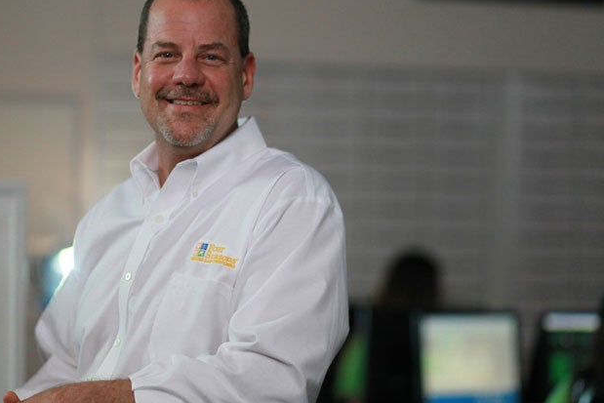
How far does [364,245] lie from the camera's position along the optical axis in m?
5.36

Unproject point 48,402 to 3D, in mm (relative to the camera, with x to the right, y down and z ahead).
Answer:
(-300, 238, 1208)

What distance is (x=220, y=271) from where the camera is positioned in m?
1.39

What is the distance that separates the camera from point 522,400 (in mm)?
3502

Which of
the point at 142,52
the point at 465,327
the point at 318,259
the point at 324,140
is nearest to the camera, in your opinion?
the point at 318,259

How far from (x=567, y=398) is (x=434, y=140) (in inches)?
105

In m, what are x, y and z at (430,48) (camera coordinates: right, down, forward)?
(0.69, -0.82, 5.50)

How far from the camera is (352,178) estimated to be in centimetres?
541

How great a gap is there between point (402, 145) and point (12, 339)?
3.56 meters

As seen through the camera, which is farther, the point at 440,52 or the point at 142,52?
the point at 440,52

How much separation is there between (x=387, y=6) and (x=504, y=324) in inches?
97.0

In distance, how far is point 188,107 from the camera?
154 centimetres

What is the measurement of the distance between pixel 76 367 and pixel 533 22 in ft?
14.6

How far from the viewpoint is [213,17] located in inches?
59.8

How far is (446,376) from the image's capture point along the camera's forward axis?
3365 millimetres

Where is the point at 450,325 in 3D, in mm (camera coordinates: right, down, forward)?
(489, 409, 3398)

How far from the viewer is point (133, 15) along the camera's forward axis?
5.24 metres

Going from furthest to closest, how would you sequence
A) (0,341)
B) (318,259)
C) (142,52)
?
(0,341) → (142,52) → (318,259)

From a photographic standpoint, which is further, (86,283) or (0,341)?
(0,341)

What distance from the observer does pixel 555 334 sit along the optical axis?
3635 mm

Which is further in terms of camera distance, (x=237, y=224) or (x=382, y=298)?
(x=382, y=298)

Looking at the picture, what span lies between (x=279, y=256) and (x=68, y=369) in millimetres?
532

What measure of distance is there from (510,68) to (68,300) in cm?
427
